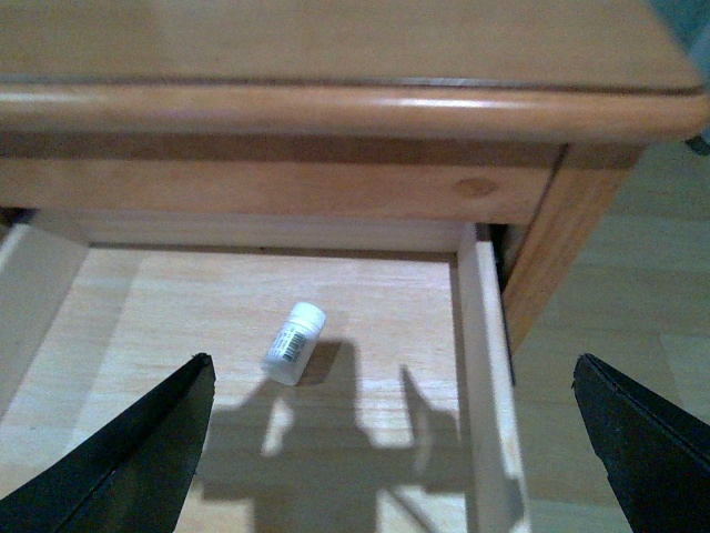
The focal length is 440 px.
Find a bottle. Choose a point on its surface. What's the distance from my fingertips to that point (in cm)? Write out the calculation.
Where the fingertips would meet: at (390, 371), depth ≈ 10.0 cm
Bottle: at (284, 361), depth ≈ 30.6 cm
Forward = object depth - fingertip depth = 30.6 - 10.0 = 20.6 cm
Right of the fingertips ≈ -5.7 cm
Down from the fingertips ≈ 4.0 cm
Total distance = sqrt(forward^2 + right^2 + down^2) = sqrt(20.6^2 + (-5.7)^2 + 4.0^2) = 21.7 cm
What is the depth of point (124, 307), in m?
0.366
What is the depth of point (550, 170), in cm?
23.2
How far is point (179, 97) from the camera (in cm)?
19.6
